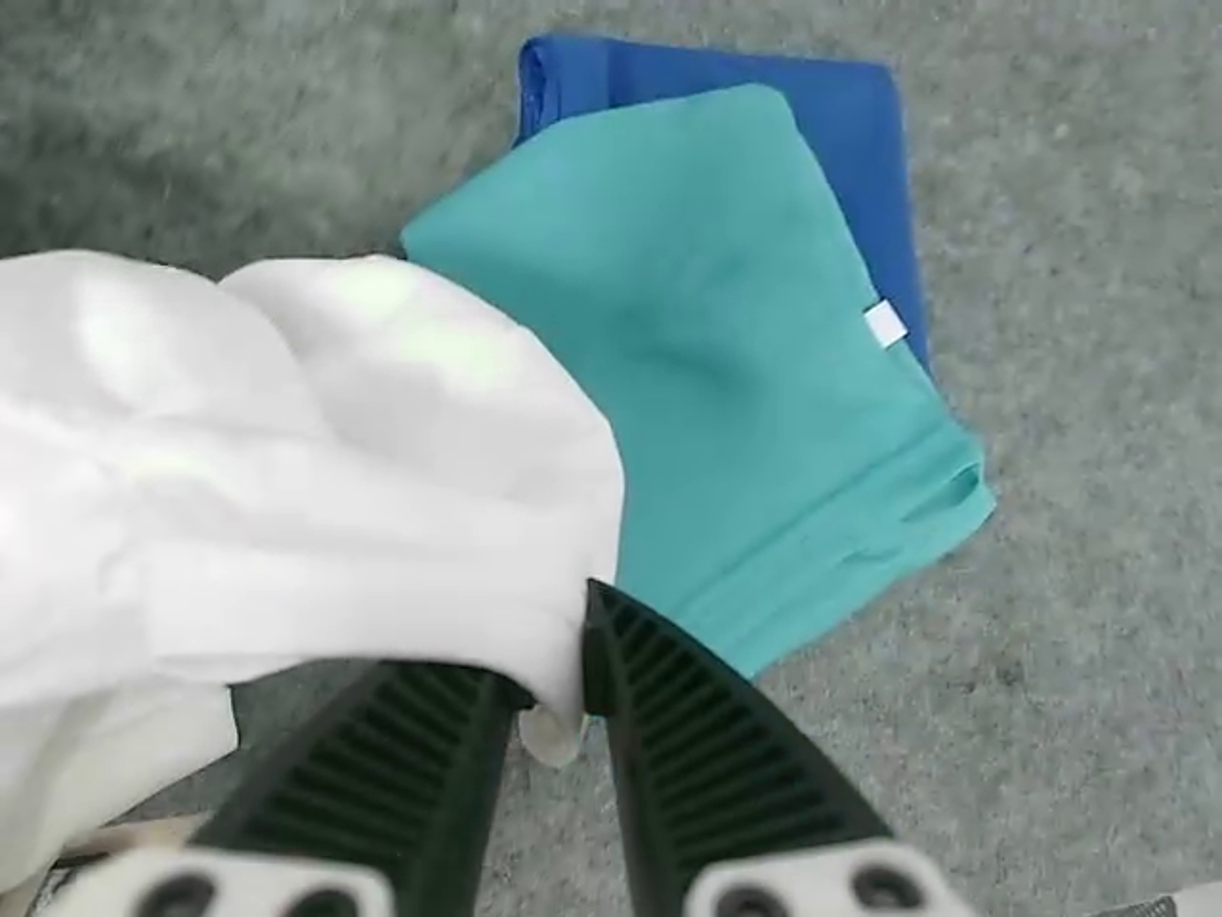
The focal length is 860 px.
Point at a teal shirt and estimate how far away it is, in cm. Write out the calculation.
Location: (745, 383)
Edge pixels: (561, 121), (867, 601)
Apparent span = sqrt((867 - 561)^2 + (601 - 121)^2) = 569 px
Physical span ≈ 17.1 cm
Depth = focal length * physical span / apparent span = 860 * 17.1 / 569 = 25.8 cm
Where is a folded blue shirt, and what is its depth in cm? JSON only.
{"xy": [842, 115], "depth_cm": 30.3}
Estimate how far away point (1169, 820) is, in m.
0.361
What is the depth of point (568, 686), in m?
0.127
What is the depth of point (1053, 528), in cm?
34.9
